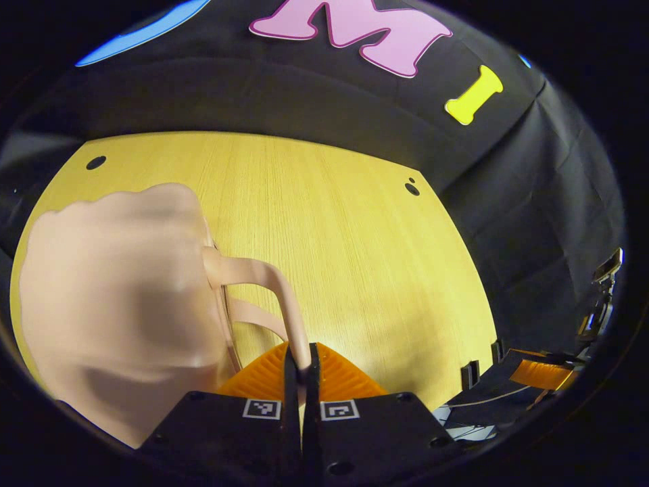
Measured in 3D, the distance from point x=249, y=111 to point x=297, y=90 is 122 millimetres.
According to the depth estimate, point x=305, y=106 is 405 millimetres from the camera.
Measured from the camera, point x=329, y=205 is 451 millimetres away.
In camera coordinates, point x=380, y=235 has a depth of 461 millimetres.
